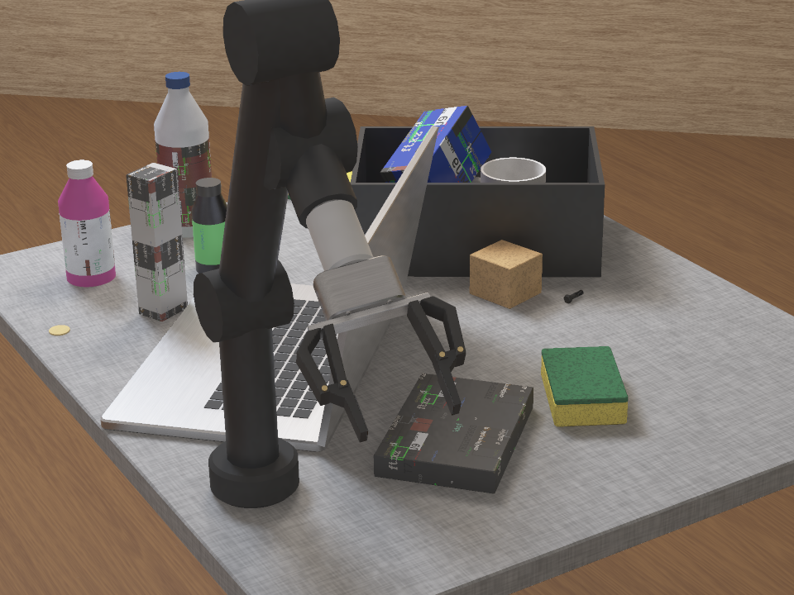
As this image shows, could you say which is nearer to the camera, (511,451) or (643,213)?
(511,451)

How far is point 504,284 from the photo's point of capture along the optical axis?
6.296 ft

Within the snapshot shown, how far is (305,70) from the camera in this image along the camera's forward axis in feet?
4.263

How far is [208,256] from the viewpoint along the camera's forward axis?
2.011 m

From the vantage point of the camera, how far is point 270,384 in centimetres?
152.8

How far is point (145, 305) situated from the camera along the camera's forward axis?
1.918 metres

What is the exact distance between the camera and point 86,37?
4.859 metres

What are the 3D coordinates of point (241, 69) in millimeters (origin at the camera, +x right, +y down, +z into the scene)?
(-122, -179, 1297)

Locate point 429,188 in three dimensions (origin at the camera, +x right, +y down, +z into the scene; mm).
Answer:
(39, -129, 1961)

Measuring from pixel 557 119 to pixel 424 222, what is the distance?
274.9 centimetres

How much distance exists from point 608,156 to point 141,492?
2.988 meters

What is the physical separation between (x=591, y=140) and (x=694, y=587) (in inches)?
36.92

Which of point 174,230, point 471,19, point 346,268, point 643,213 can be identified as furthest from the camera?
point 471,19

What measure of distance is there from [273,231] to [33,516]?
5.393 ft

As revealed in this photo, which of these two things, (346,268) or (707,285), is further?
(707,285)

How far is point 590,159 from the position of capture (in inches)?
82.96

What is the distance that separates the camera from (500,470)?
1587 millimetres
